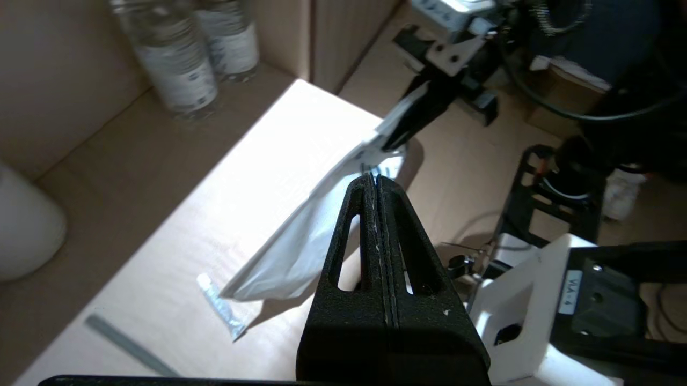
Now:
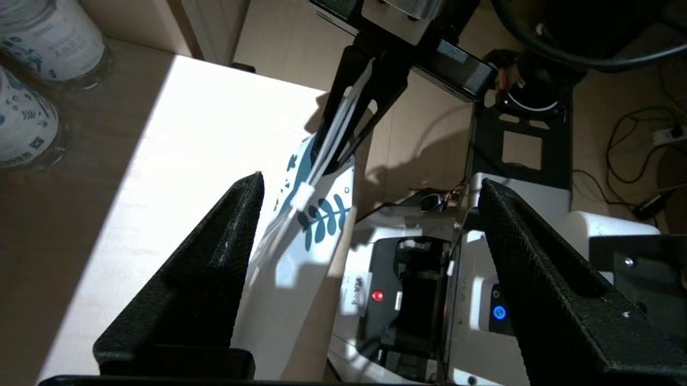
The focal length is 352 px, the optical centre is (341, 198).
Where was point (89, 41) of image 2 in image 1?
[251, 55]
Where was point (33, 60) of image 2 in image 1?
[218, 56]
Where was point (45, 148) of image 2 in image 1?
[203, 106]
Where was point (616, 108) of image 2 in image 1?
hidden
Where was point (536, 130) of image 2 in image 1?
[565, 214]
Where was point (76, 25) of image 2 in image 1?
[250, 42]
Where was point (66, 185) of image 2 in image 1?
[202, 135]
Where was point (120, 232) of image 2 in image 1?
[225, 172]
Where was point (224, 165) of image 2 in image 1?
[307, 151]
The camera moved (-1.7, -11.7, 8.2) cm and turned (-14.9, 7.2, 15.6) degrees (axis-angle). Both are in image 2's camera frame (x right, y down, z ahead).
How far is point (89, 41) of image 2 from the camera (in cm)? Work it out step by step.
Match in image 1: (251, 55)
Lens distortion: small
Without the rotation = (251, 55) rotated by (14.9, -7.2, -15.6) degrees = (127, -33)
Parallax in y = -33 − 41 = -74 px
Pixels from centre = -33 − 198 = -231 px
Depth = (focal length × move down − pixels from centre × move ahead) / parallax = (352 × (-11.7) − (-231) × 8.2) / (-74) = (-4118.4 − (-1894.2)) / (-74) = -2224.2 / (-74) = 30.1 cm
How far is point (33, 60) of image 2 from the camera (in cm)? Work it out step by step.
Match in image 1: (218, 56)
Lens distortion: small
Without the rotation = (218, 56) rotated by (14.9, -7.2, -15.6) degrees = (87, -23)
Parallax in y = -23 − 60 = -83 px
Pixels from centre = -23 − 198 = -221 px
Depth = (focal length × move down − pixels from centre × move ahead) / parallax = (352 × (-11.7) − (-221) × 8.2) / (-83) = (-4118.4 − (-1812.2)) / (-83) = -2306.2 / (-83) = 27.8 cm
